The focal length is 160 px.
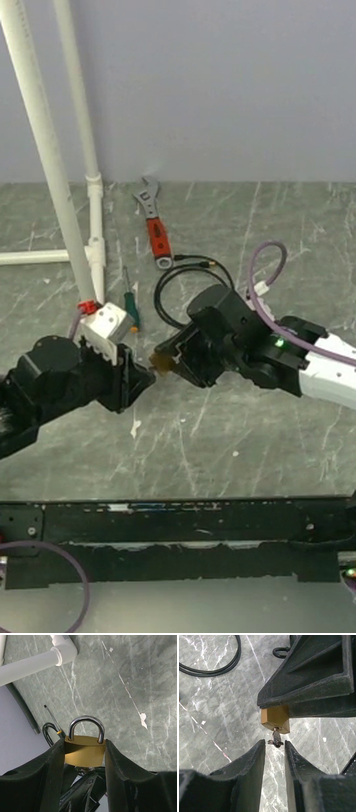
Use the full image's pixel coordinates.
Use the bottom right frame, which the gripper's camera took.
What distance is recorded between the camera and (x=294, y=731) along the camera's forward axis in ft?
1.070

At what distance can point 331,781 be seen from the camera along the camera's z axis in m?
0.032

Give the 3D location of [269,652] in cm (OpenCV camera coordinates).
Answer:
(0.6, -16.5, 37.2)

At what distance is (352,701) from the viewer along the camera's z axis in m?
0.131

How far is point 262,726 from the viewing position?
1.031 ft

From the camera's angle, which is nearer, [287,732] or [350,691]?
[350,691]

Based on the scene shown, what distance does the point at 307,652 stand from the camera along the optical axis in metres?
0.115

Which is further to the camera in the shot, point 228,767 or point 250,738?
point 250,738

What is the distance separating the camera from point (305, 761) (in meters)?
0.091

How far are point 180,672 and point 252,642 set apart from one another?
166mm

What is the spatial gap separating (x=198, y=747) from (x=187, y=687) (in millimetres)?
115

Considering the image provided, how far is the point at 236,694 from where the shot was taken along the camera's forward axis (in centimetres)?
32.2

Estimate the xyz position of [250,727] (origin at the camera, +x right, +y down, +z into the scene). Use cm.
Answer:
(-3.1, 0.7, 30.9)

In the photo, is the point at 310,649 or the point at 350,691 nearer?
the point at 350,691

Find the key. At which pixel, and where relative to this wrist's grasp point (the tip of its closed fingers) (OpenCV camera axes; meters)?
[276,740], offset (0.001, -0.004, -0.008)

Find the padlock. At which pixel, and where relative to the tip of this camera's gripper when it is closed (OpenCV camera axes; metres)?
(275, 720), offset (0.000, -0.021, -0.010)

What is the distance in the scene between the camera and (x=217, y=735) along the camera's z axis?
292 millimetres

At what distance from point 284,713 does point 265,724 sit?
1.11 inches

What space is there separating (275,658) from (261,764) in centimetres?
30.3
